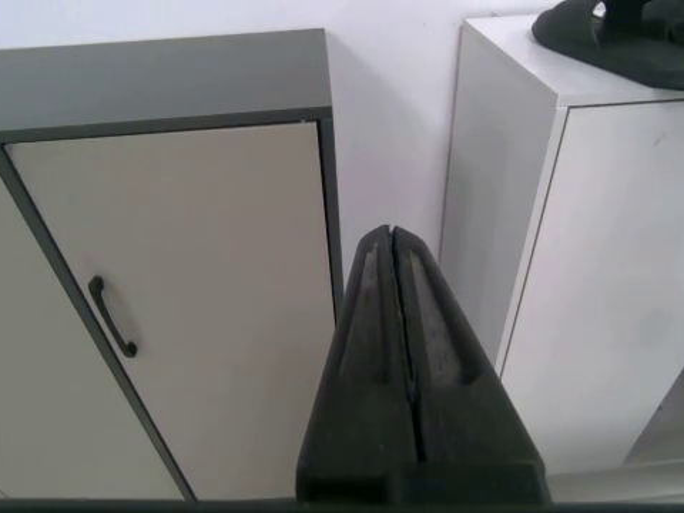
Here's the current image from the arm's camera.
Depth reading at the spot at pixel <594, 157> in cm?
42.8

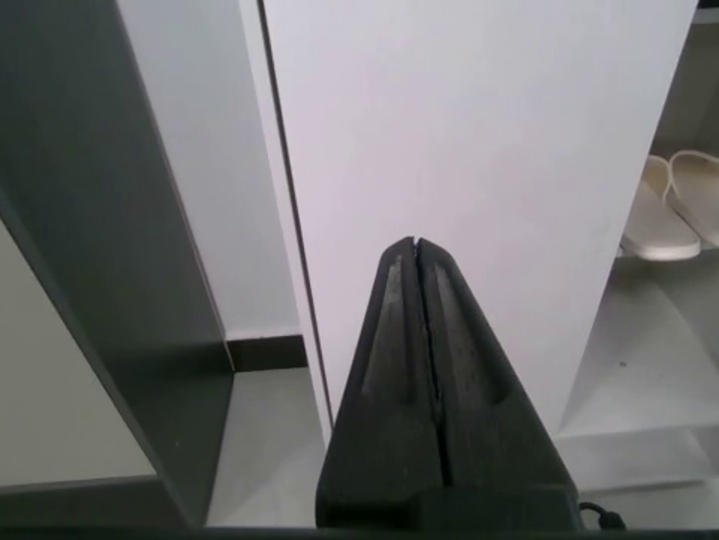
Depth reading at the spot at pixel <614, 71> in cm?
33.0

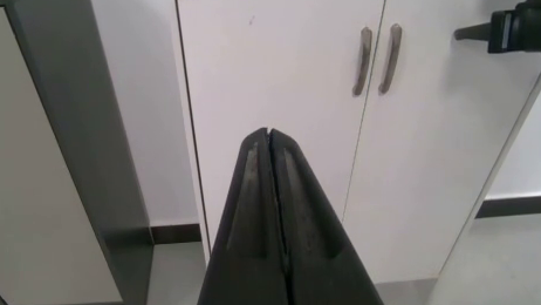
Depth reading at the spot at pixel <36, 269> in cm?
77.6

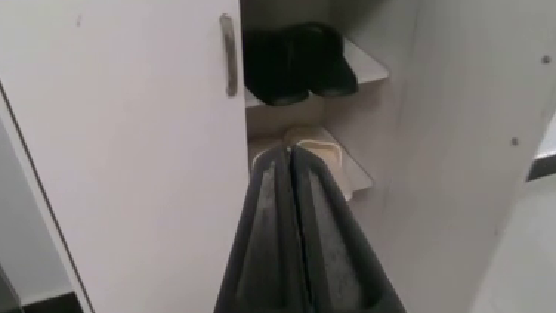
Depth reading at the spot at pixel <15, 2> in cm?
46.6

